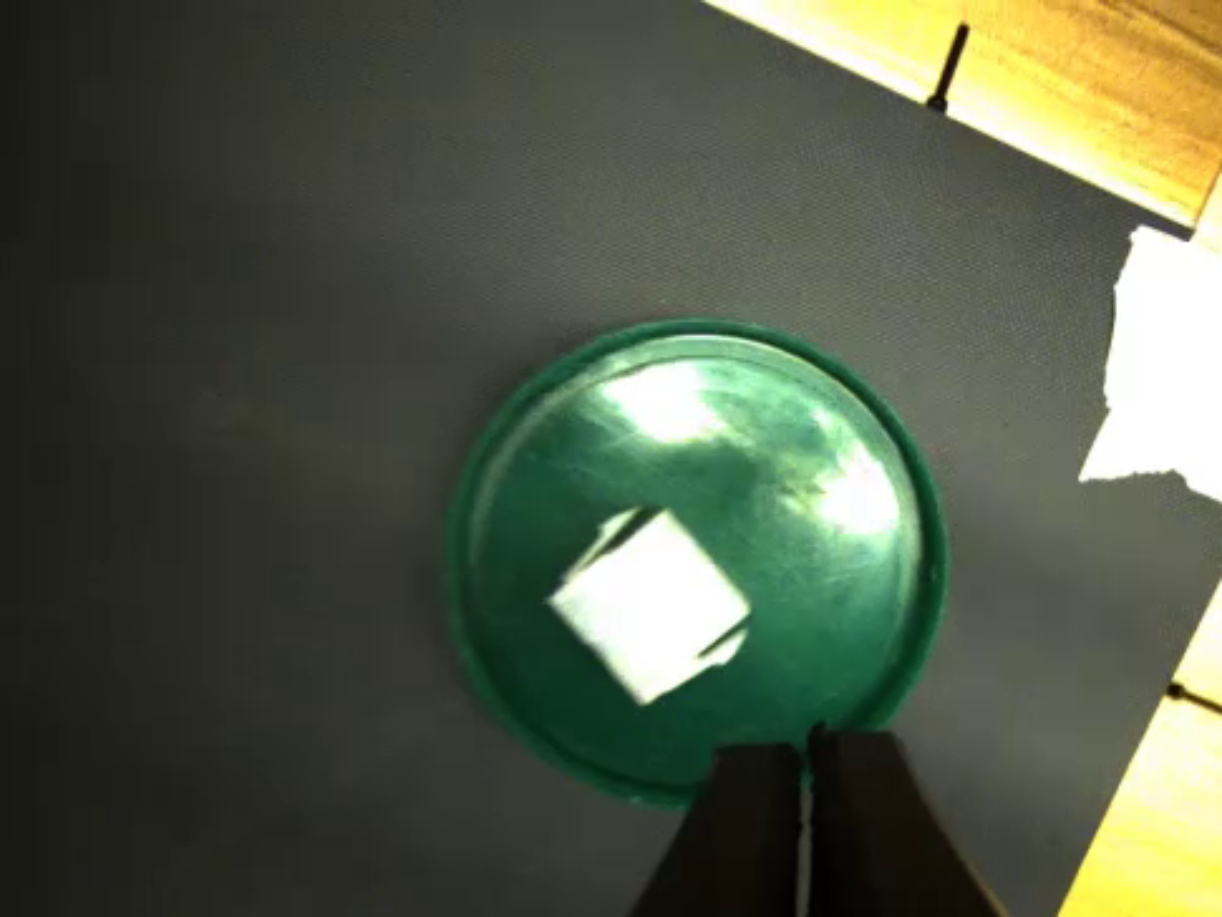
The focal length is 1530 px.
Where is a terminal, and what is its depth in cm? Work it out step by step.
Location: (646, 605)
Edge pixels: (595, 542), (707, 668)
Apparent size = sqrt((707 - 595)**2 + (668 - 542)**2) = 169 px
Real size ~ 2.3 cm
Distance from the camera = focal length * real size / apparent size = 1530 * 2.3 / 169 = 20.8 cm
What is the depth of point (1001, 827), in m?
0.223
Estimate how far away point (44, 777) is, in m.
0.203
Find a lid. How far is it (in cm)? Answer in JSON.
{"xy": [835, 646], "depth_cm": 21.1}
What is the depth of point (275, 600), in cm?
20.2
